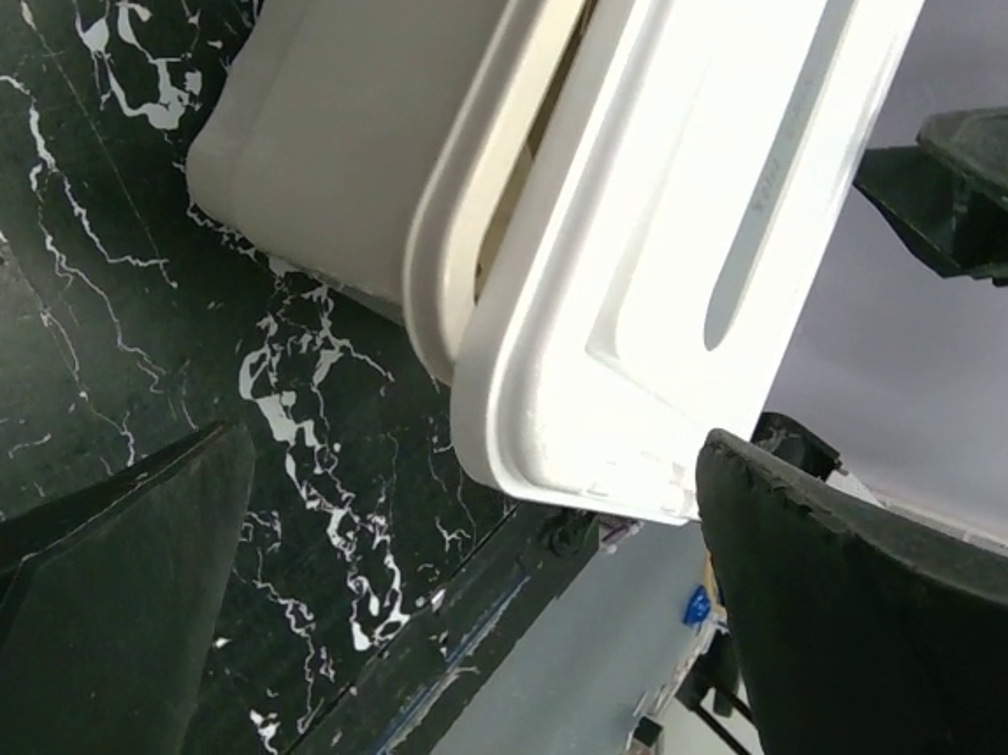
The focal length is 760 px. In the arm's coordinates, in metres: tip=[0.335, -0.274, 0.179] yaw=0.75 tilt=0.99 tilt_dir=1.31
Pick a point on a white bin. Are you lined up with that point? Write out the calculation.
White bin: pixel (583, 237)
Spot straight below the gripper: (72, 269)
Offset right in the image ≈ 0.045 m
Offset up in the image ≈ 0.029 m
Image right, in the arm's axes = (cos(yaw), sin(yaw)) = (cos(0.75), sin(0.75)) = (0.732, 0.682)
Image up, in the arm's axes = (-sin(yaw), cos(yaw)) = (-0.682, 0.732)
Move = offset right · image right + offset up · image up = 0.045 · (0.732, 0.682) + 0.029 · (-0.682, 0.732) = (0.013, 0.052) m
Target = tip + move = (0.335, -0.274) + (0.013, 0.052) = (0.348, -0.222) m
Distance to move = √(0.013² + 0.052²) = 0.054 m
Lined up (within 0.02 m)? 0.054 ≥ 0.02, so no
